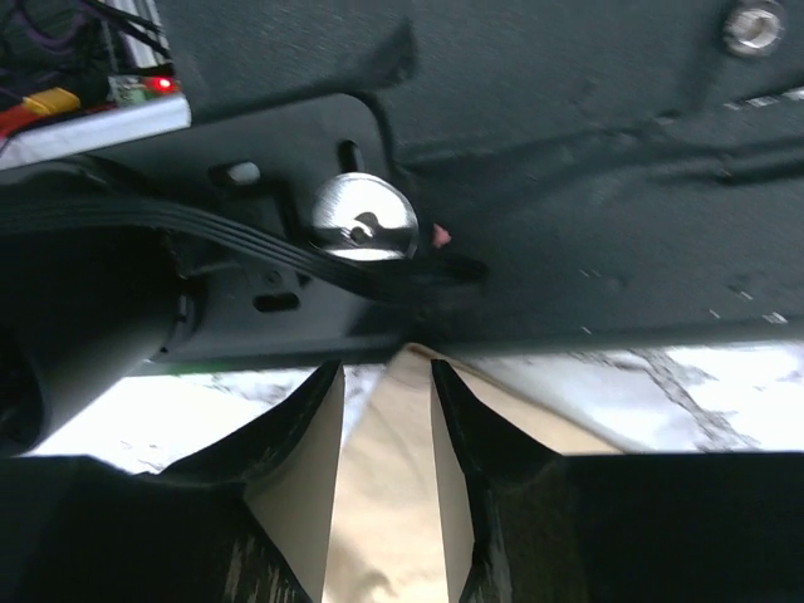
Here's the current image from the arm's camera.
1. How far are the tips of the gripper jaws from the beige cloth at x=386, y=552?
Distance is 10.1 cm.
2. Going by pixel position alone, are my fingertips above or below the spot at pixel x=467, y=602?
The fingertips appear above the spot at pixel x=467, y=602 in the 2D image.
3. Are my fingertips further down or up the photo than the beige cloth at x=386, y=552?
In the photo, the fingertips appear further up.
